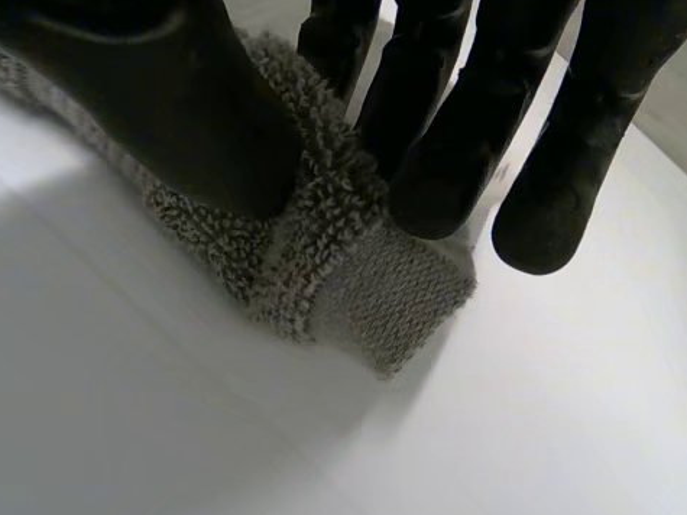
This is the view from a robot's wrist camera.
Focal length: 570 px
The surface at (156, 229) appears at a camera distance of 12.9 centimeters.
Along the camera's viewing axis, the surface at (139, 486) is 9.7 centimeters out.
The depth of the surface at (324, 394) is 13.1 centimeters.
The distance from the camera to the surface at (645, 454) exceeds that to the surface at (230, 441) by 8.4 centimeters.
